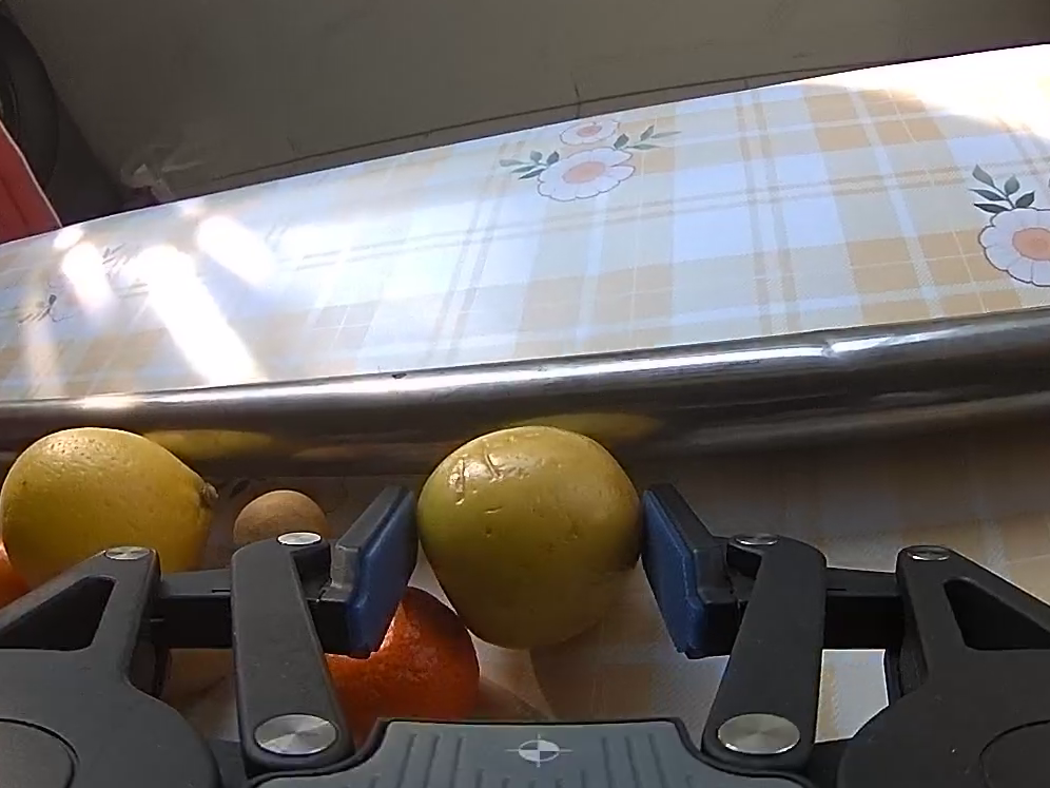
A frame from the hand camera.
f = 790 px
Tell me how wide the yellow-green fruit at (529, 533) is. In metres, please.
0.037 m.
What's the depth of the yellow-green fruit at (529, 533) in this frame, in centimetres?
12.4 cm.
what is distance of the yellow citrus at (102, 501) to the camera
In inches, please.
7.1 in.
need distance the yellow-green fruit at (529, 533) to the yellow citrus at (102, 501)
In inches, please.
4.9 in.
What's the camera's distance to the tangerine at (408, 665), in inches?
5.4 in.
